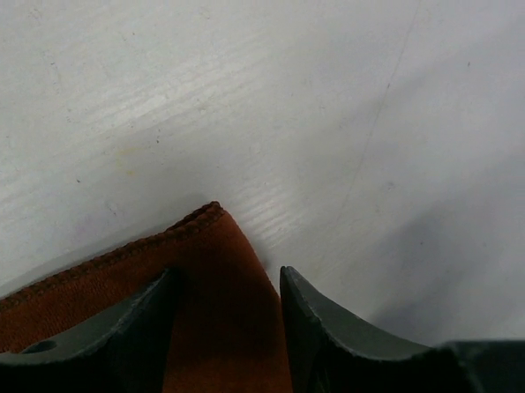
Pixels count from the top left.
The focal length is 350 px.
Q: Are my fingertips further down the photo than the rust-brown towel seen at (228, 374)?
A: No.
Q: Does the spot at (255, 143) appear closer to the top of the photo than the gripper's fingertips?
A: Yes.
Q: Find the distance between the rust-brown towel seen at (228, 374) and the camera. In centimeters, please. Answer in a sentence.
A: Along the camera's viewing axis, the rust-brown towel is 16.4 cm out.
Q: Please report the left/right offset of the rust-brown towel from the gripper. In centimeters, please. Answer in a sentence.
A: The sideways correction needed to align the end effector with the rust-brown towel is 0.2 cm to the left.
